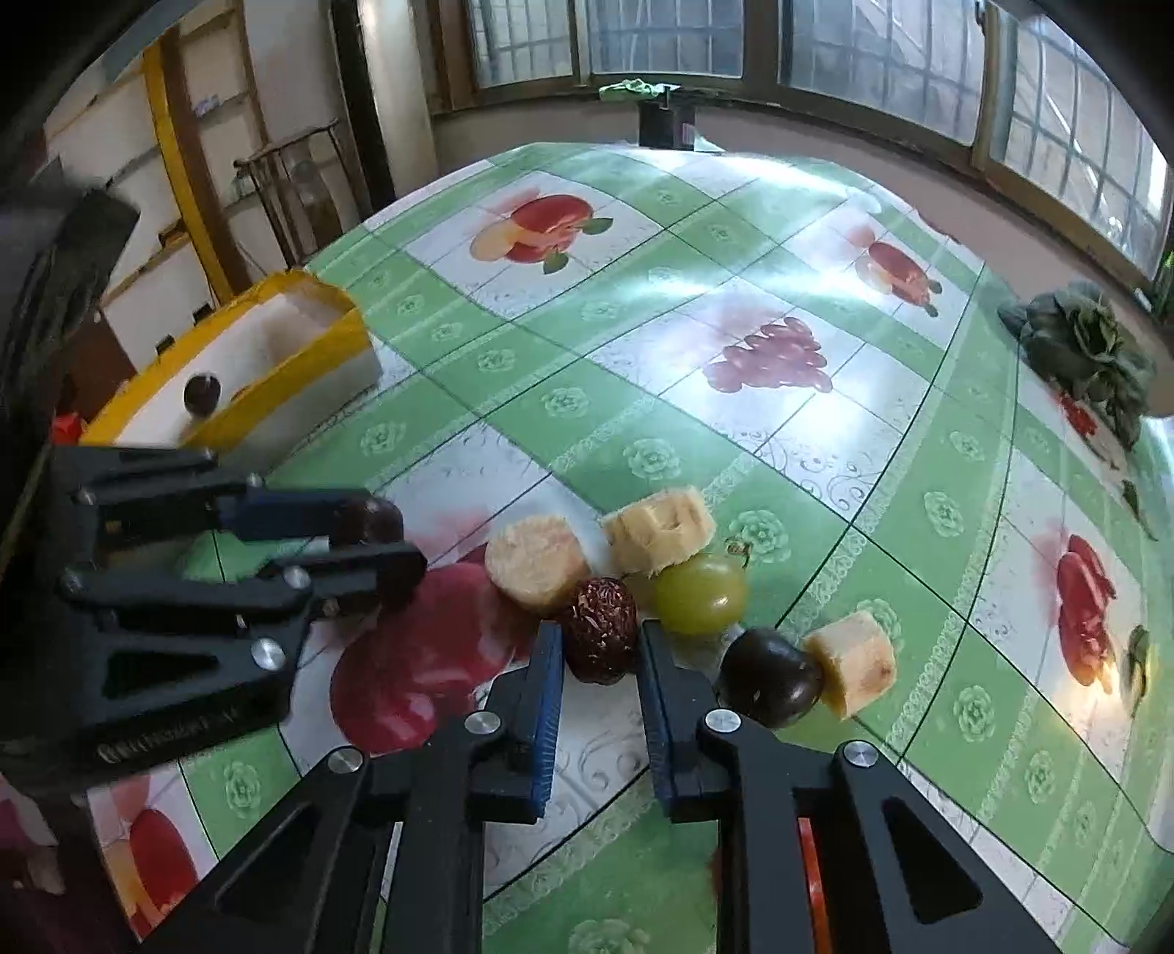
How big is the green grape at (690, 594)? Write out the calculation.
True size ≈ 2.6 cm
Edge pixels: (654, 594), (747, 594)
Size in pixels = 747 - 654 = 93 px
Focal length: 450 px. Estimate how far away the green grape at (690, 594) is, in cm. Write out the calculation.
Distance from the camera = focal length · true size / size in pixels = 450 · 2.6 / 93 = 12.6 cm
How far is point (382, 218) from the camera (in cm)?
30.0
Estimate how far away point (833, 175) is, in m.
0.302
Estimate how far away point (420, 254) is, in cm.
27.3
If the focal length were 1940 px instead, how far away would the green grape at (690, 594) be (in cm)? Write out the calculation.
Distance from the camera = focal length · true size / size in pixels = 1940 · 2.6 / 93 = 54.2 cm
